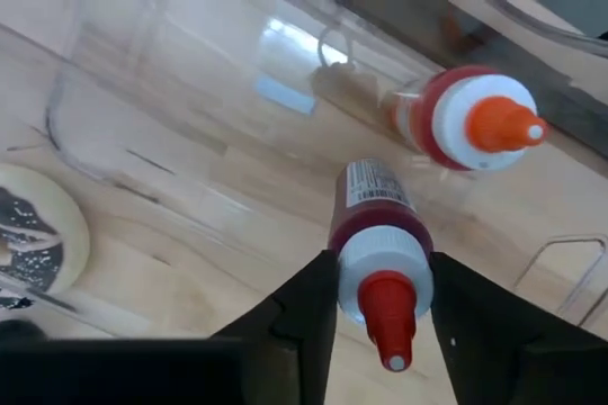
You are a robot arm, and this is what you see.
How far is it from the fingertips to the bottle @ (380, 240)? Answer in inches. 0.5
